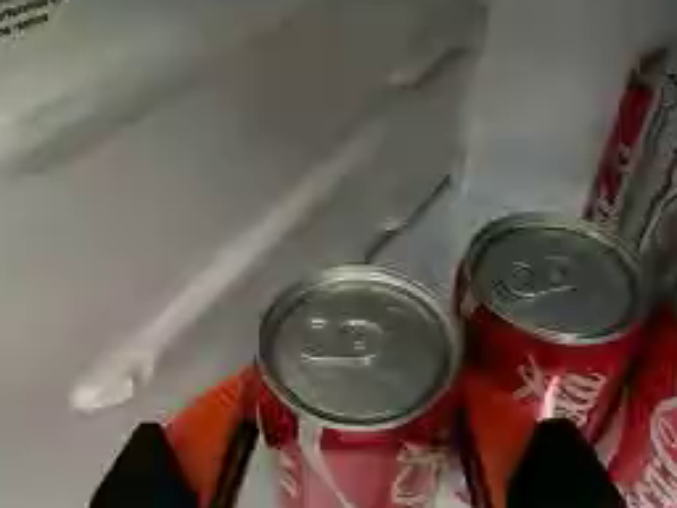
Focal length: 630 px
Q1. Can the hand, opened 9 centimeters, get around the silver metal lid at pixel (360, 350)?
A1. Yes

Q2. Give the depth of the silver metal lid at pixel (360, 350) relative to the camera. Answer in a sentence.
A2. The camera depth at the silver metal lid at pixel (360, 350) is 16.5 centimeters.

